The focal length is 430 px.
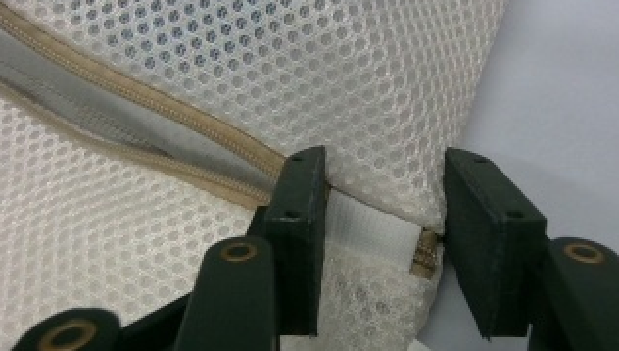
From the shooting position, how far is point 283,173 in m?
0.091

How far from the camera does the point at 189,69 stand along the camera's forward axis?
0.378 ft

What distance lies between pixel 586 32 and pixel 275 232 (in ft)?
0.402

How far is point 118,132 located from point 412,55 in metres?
0.101

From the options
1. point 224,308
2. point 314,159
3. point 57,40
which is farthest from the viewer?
point 57,40

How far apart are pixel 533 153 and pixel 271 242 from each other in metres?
0.099

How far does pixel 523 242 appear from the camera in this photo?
0.071 m

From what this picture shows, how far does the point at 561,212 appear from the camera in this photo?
12.8cm

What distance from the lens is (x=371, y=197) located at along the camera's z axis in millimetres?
108

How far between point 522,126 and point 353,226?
2.73 inches

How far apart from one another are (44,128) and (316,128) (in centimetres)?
9.9

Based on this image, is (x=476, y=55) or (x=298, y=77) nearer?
(x=298, y=77)

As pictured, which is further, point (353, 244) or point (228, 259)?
point (353, 244)

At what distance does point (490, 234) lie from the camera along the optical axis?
0.075 meters

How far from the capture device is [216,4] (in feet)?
0.350

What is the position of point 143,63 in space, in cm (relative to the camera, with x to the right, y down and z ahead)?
(-4.4, -3.0, 11.8)

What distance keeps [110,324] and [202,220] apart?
6.0 centimetres

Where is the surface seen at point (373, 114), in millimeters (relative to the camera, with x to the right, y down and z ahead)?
(16, -15, 103)

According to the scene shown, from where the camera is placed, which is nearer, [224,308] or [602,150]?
[224,308]

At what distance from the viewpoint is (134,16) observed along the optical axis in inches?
4.53

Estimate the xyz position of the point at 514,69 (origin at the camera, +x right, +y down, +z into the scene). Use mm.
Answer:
(69, -36, 137)

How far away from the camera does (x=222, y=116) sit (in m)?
0.117

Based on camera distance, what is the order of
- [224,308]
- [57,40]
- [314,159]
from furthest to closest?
[57,40] > [314,159] > [224,308]
